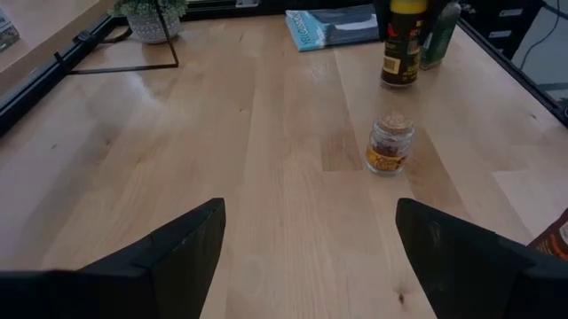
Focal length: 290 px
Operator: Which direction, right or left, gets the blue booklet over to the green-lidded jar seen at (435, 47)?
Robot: Right.
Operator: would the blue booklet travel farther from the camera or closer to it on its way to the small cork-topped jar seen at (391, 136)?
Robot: Closer.
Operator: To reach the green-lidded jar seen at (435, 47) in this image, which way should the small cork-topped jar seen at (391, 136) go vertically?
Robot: Up.
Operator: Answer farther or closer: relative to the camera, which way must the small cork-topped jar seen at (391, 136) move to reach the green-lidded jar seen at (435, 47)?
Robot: Farther.
